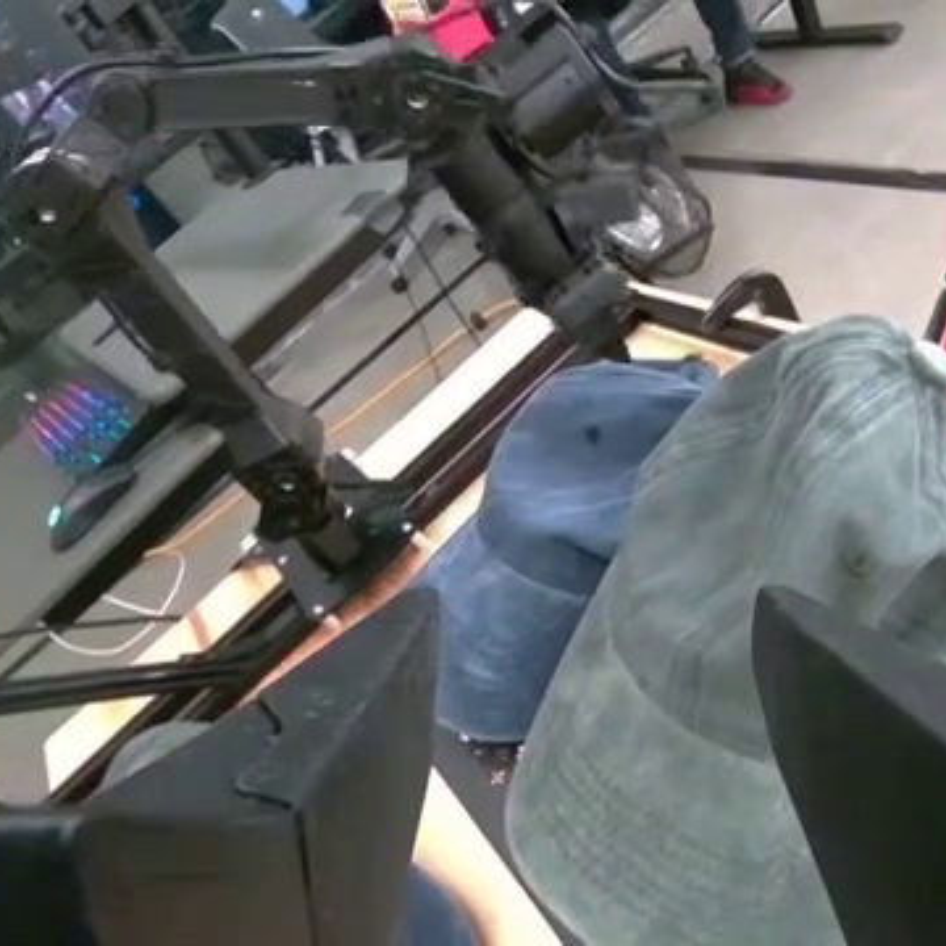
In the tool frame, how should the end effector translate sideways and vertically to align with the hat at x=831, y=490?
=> You'd move 7.6 centimetres to the right and 3.5 centimetres down.
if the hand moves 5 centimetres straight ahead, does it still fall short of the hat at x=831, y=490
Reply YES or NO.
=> YES.
